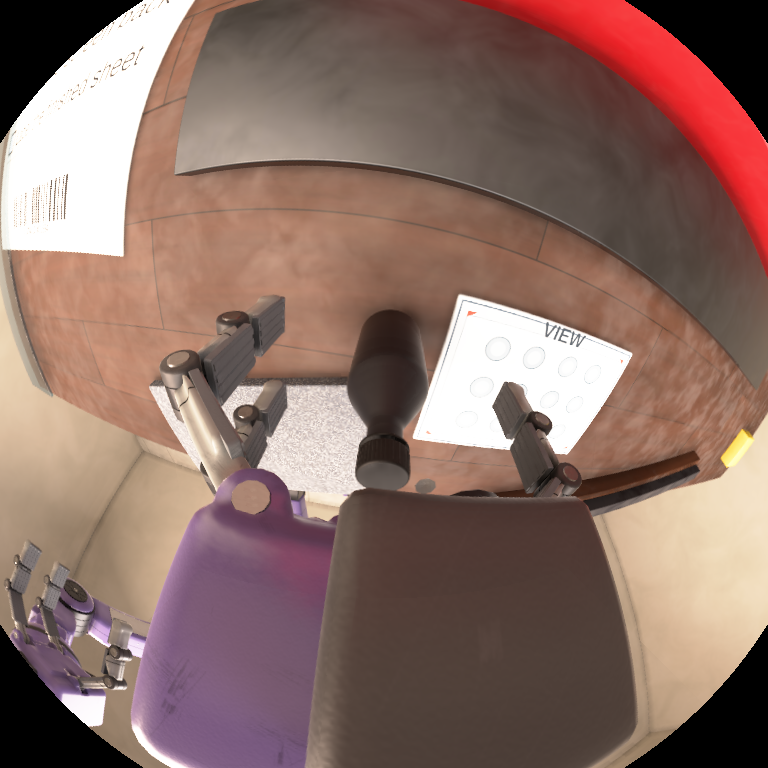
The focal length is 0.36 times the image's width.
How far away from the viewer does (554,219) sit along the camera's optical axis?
0.466 feet

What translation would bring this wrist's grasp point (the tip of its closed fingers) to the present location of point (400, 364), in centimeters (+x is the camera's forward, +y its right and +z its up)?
(-0.8, 0.2, 0.6)

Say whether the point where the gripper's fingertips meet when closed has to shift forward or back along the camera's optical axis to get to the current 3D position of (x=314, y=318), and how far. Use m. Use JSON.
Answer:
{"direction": "forward", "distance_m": 0.065}

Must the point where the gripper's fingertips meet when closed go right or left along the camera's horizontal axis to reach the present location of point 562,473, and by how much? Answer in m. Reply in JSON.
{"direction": "right", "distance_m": 0.070}

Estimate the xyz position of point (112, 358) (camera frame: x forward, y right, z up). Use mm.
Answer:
(250, -386, 36)

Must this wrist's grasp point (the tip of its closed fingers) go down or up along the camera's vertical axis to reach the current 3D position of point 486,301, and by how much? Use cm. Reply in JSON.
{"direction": "up", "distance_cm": 6.1}

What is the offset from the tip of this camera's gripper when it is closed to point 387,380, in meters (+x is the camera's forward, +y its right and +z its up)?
(-0.013, -0.005, -0.003)

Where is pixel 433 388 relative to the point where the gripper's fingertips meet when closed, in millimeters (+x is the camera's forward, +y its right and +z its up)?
(95, 39, -9)

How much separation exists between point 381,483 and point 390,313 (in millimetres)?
130

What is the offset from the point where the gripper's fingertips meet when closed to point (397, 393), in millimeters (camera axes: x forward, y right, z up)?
(-15, 0, -10)

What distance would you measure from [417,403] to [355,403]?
0.112ft

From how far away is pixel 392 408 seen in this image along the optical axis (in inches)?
5.29

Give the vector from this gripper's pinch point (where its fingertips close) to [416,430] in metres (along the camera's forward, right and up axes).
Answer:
(0.127, 0.027, -0.053)

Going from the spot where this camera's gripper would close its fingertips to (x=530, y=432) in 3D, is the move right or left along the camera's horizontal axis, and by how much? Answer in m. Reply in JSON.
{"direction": "right", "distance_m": 0.064}

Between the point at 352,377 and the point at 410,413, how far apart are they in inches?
1.52

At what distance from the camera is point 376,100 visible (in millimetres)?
104

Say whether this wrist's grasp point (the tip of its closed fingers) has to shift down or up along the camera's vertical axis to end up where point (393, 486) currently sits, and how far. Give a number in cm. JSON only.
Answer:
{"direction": "down", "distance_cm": 5.0}

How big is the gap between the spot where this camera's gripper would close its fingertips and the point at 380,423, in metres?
0.036

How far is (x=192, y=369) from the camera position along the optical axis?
70 mm

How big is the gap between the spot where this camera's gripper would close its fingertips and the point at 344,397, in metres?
0.104
